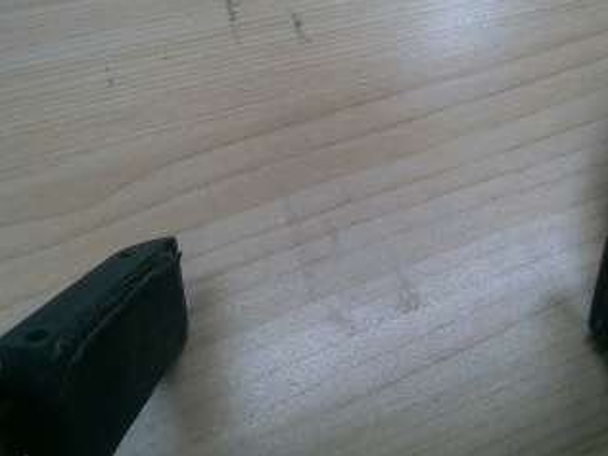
Say the depth of point (25, 202). Measure in centimetres. No need to be exact.
Answer: In this image, the depth of point (25, 202) is roughly 12 centimeters.
What's the z-distance of point (543, 384) from the camera? Measure in centimetres. No need to be exact.
Answer: In this image, the depth of point (543, 384) is roughly 9 centimeters.
Check: point (342, 150) nearer than 5.8 centimeters to camera? Yes or no?
Answer: No
In this picture, how far from the camera is point (413, 238)? Measure in centimetres. No need to be exact.
Answer: From where the picture was taken, point (413, 238) is about 11 centimeters away.
